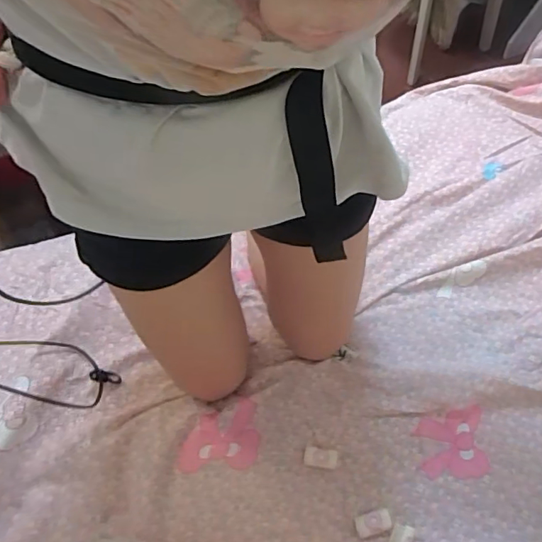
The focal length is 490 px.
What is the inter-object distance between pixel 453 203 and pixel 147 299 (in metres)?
0.618

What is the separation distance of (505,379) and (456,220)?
1.029ft

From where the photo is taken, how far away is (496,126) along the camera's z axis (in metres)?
1.017

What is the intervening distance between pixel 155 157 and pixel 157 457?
47.6cm

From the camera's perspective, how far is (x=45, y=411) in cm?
74.1

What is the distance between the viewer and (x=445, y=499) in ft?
2.095

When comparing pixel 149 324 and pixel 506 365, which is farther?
pixel 506 365

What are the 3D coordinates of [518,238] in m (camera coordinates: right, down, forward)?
(0.454, -0.061, 0.850)

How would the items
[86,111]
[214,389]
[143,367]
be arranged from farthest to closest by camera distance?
[143,367] > [214,389] > [86,111]

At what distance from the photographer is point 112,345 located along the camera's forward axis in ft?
2.677

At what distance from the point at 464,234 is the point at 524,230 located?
0.374 ft

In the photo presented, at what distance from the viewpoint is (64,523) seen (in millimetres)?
674

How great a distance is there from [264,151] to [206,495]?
0.483 metres

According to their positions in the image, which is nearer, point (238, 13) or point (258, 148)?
point (238, 13)

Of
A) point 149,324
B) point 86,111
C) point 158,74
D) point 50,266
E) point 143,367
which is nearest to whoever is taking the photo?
point 158,74

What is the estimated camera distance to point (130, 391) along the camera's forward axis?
77.7 centimetres

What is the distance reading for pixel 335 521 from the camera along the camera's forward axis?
638mm

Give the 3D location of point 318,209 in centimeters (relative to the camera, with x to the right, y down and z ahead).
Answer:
(4.3, -5.3, 42.3)

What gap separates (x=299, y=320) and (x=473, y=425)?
0.303m

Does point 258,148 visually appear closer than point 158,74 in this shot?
No

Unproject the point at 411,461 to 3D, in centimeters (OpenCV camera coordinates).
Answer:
(19.8, 26.6, 67.6)

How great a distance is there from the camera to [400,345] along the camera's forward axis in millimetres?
778

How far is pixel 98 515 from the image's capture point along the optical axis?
2.194ft
